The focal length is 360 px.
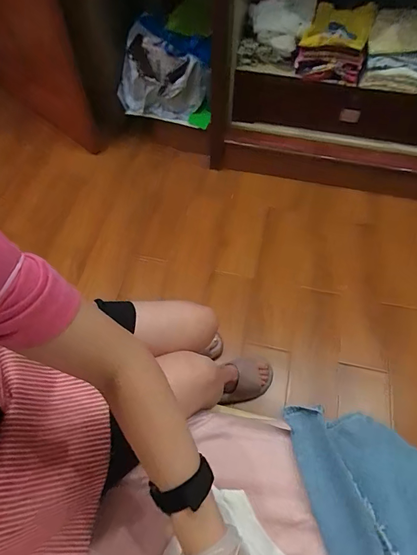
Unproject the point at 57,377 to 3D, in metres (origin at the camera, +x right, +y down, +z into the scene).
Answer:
(-0.202, 0.135, 0.486)

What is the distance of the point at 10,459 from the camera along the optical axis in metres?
0.429

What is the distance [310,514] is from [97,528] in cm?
28.9

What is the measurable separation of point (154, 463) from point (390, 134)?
141.6 cm

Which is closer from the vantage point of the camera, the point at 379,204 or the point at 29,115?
the point at 379,204

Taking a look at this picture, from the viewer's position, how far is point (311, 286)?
129.9 cm

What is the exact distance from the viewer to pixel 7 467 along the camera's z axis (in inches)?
16.70

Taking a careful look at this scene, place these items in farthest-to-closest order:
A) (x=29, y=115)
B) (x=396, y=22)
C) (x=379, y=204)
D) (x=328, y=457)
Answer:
(x=29, y=115)
(x=379, y=204)
(x=396, y=22)
(x=328, y=457)

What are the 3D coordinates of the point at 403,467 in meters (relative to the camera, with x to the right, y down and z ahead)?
(0.273, 0.266, 0.506)

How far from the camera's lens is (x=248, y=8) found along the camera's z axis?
1305 millimetres

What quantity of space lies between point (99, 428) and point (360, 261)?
1133 mm

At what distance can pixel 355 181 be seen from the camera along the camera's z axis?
4.683 ft

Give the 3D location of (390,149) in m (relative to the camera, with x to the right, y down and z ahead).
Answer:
(0.682, -0.481, 1.358)

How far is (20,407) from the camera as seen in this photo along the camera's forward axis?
0.458 m

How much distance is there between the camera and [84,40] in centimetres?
138.9

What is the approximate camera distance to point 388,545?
0.454 m

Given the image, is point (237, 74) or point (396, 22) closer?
point (396, 22)

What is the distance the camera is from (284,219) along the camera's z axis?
141.5 cm

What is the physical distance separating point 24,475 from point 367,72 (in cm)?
138.2

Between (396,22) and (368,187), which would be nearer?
(396,22)

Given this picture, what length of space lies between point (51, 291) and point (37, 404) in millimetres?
242

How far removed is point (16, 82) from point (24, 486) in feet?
5.685

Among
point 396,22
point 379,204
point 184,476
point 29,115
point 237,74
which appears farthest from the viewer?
point 29,115
